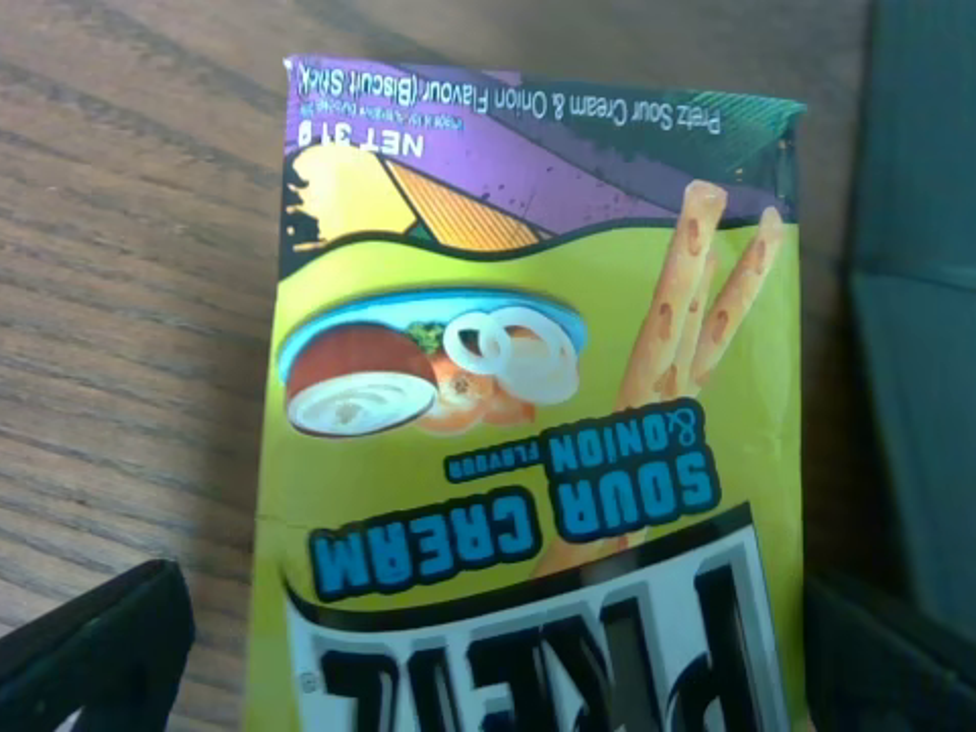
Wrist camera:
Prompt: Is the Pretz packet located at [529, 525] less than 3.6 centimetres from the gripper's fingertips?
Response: yes

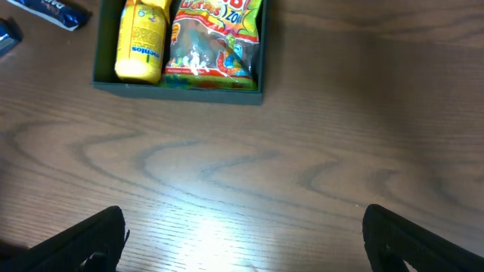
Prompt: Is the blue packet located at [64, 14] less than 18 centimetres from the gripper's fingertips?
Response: no

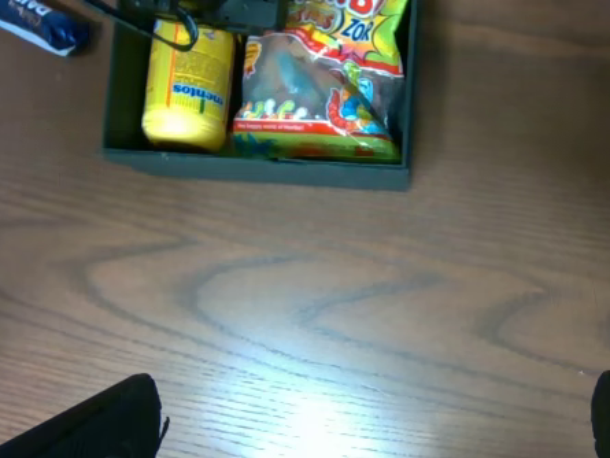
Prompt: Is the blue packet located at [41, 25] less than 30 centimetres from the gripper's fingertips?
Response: no

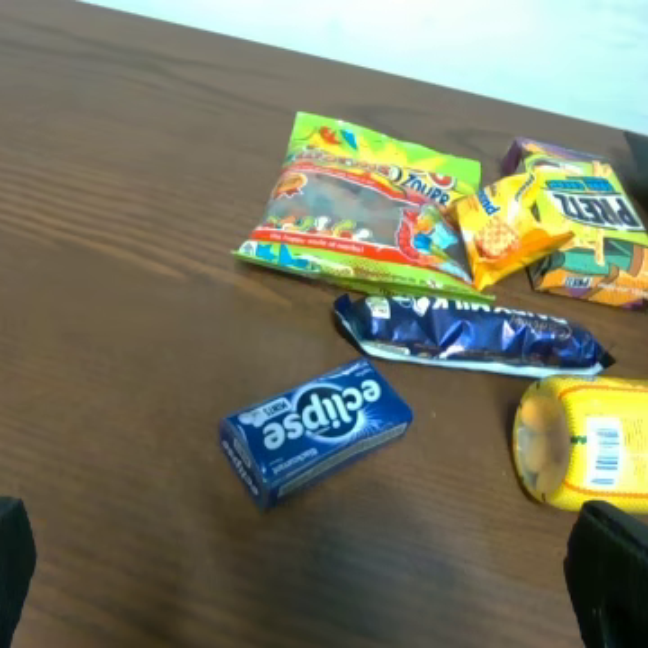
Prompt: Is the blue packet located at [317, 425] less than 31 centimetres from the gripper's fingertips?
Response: yes

